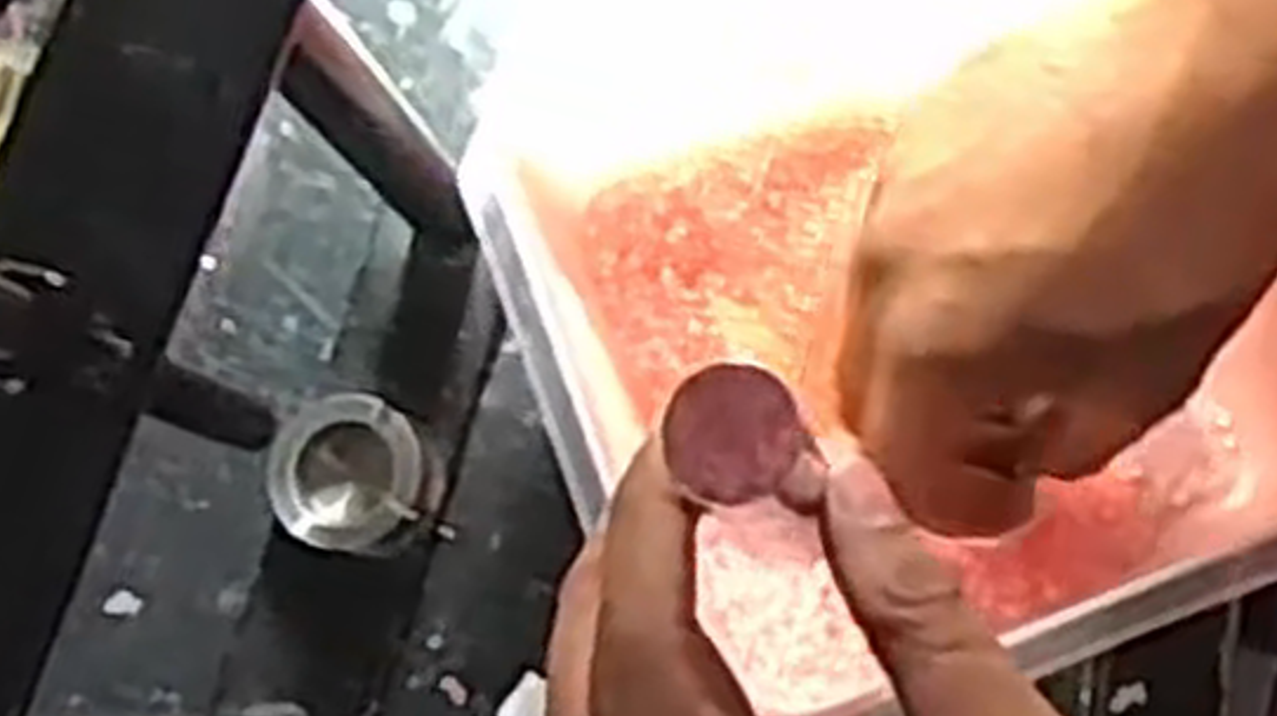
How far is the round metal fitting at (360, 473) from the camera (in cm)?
47.2
